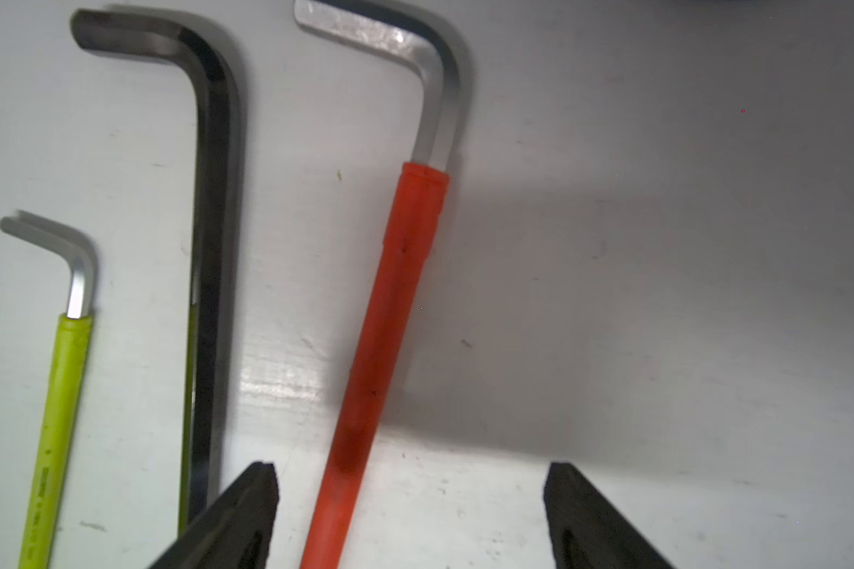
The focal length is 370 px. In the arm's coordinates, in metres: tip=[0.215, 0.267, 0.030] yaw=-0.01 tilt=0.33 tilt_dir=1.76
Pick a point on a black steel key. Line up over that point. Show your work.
Black steel key: at (211, 234)
Spot straight below the gripper: (409, 424)
Gap right in the image ~ -0.061 m
Gap up in the image ~ 0.059 m
Image right, in the arm's axes = (cos(yaw), sin(yaw)) = (cos(-0.01), sin(-0.01)) = (1.000, -0.010)
Image up, in the arm's axes = (-sin(yaw), cos(yaw)) = (0.010, 1.000)
Move = gap right * image right + gap up * image up = -0.061 * (1.000, -0.010) + 0.059 * (0.010, 1.000) = (-0.060, 0.060) m
New position = tip + move = (0.215, 0.267) + (-0.060, 0.060) = (0.155, 0.327) m
Length of the move = sqrt((-0.060)**2 + 0.060**2) = 0.085 m
Lined up before moving (within 0.02 m)? 0.085 >= 0.02, so no
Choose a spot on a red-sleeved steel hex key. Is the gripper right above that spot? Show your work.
Red-sleeved steel hex key: at (386, 300)
Spot straight below the gripper: (409, 424)
Gap right in the image ~ -0.007 m
Gap up in the image ~ 0.042 m
Image right, in the arm's axes = (cos(yaw), sin(yaw)) = (cos(-0.01), sin(-0.01)) = (1.000, -0.010)
Image up, in the arm's axes = (-sin(yaw), cos(yaw)) = (0.010, 1.000)
Move = gap right * image right + gap up * image up = -0.007 * (1.000, -0.010) + 0.042 * (0.010, 1.000) = (-0.007, 0.042) m
New position = tip + move = (0.215, 0.267) + (-0.007, 0.042) = (0.208, 0.309) m
Length of the move = sqrt((-0.007)**2 + 0.042**2) = 0.043 m
Lined up (within 0.02 m)? 0.043 >= 0.02, so no
